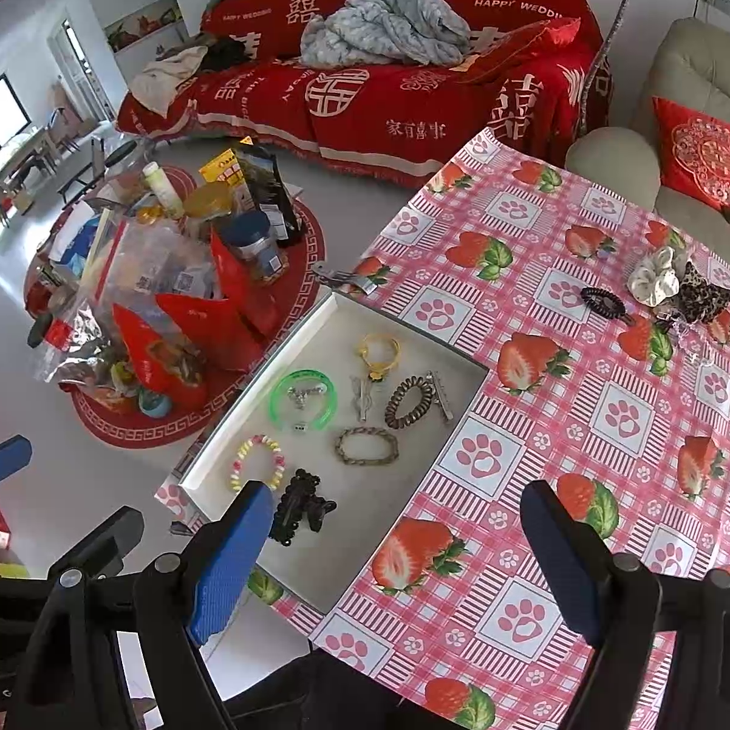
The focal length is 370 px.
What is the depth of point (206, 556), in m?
0.079
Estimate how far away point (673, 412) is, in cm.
36.0
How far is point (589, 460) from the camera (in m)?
0.351
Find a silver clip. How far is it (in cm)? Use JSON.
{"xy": [440, 399], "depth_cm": 38.2}
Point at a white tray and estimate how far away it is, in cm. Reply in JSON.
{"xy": [319, 567], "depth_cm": 32.8}
